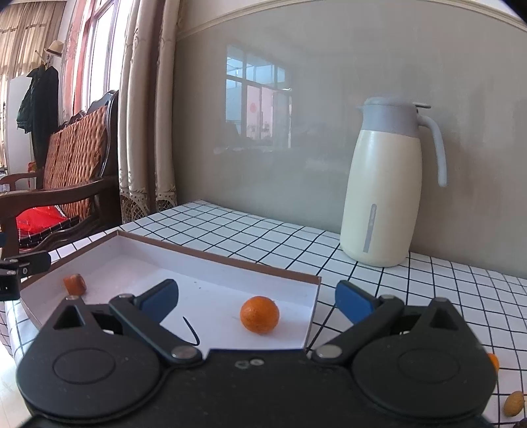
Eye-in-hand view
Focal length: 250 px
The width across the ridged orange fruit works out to 0.038 m.
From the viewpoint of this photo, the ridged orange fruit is 0.230 m away.
